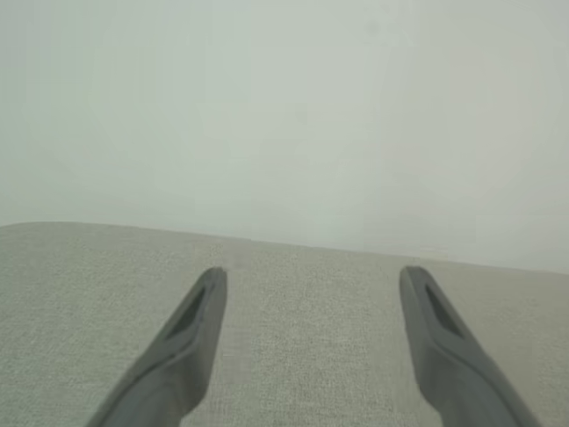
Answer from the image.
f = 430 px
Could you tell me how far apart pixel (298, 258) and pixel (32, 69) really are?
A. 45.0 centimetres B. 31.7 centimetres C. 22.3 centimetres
A
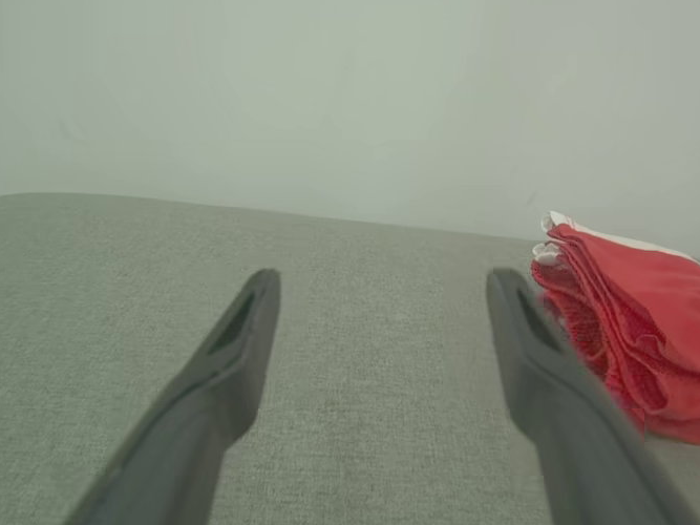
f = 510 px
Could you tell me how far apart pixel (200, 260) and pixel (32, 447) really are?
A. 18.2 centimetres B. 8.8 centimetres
A
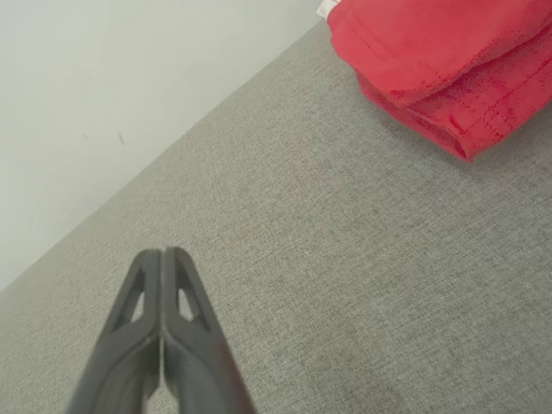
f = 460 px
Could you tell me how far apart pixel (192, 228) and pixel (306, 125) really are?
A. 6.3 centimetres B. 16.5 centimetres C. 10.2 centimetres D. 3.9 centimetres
C
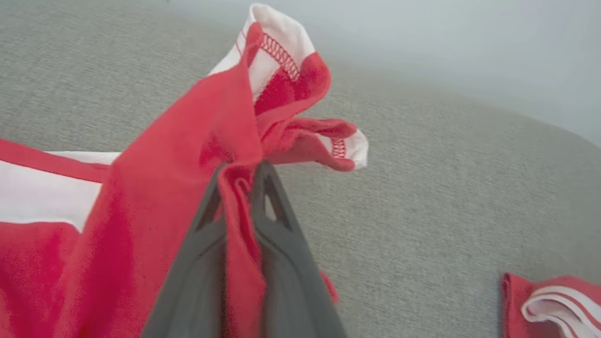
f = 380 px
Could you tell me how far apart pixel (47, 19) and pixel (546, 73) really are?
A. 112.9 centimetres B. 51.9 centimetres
B
